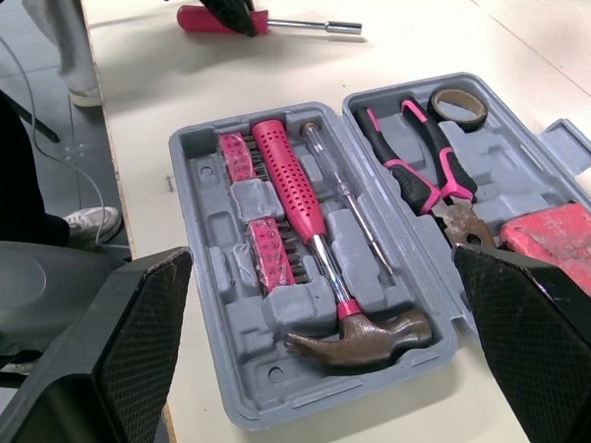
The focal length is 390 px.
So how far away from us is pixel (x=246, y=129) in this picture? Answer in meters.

I'd say 0.277 meters.

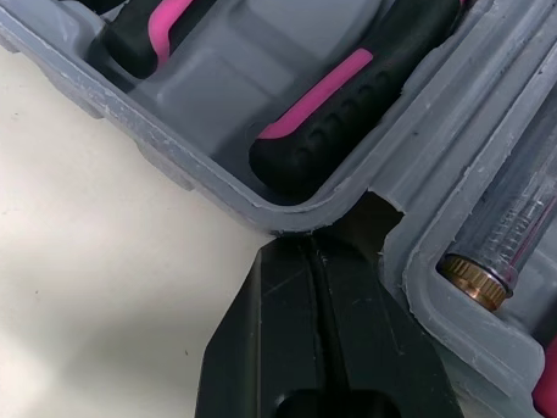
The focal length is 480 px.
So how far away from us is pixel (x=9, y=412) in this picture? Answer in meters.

I'd say 0.092 meters.

